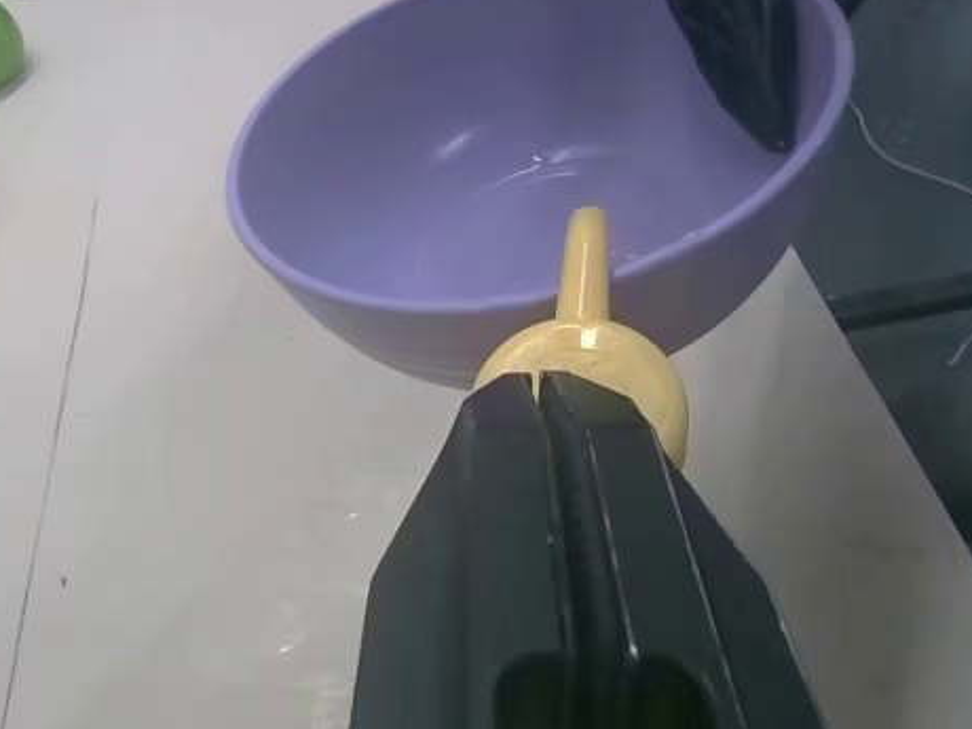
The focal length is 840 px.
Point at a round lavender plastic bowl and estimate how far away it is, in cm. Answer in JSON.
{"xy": [410, 174], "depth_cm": 24.6}
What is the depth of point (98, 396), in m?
0.404
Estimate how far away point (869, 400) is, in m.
0.342
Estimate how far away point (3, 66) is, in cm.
59.5
